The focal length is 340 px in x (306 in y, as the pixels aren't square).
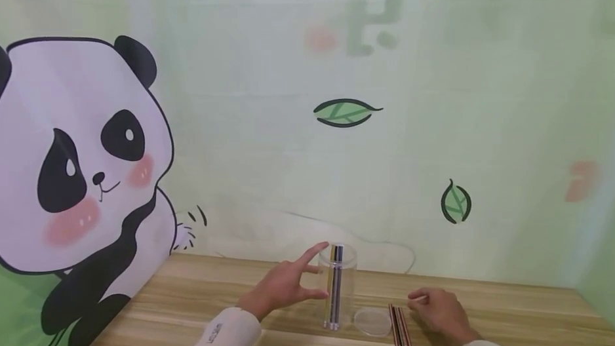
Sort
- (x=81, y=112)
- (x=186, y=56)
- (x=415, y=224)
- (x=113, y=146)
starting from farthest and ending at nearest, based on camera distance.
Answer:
1. (x=415, y=224)
2. (x=186, y=56)
3. (x=113, y=146)
4. (x=81, y=112)

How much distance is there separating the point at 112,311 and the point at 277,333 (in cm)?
34.6

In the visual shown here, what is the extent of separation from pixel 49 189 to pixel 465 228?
32.05 inches

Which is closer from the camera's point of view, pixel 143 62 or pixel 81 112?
pixel 81 112

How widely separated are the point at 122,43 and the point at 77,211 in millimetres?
349

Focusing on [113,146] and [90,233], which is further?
[113,146]

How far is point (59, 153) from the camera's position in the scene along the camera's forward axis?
18.31 inches

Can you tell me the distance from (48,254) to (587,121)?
97.1 cm

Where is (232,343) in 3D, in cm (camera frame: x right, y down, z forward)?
(-9.9, 24.8, 43.9)

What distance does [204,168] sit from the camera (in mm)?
808

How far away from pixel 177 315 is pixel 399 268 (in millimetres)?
536

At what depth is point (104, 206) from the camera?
596 millimetres

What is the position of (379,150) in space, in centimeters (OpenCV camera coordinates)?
(15.7, -5.5, 76.0)

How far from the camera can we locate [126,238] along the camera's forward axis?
27.13 inches

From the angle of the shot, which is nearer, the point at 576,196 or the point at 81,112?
the point at 81,112

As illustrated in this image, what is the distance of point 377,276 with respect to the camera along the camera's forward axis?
2.868 feet

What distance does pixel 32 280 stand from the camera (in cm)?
45.7

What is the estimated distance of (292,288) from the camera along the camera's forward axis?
1.968 feet

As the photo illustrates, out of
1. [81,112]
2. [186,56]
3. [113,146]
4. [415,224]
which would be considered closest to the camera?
[81,112]

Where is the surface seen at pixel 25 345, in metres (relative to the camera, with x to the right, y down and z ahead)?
(-0.408, 0.279, 0.470)

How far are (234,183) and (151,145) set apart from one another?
21.2cm

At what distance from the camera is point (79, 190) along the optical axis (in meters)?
0.506

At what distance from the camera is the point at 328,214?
2.735 ft
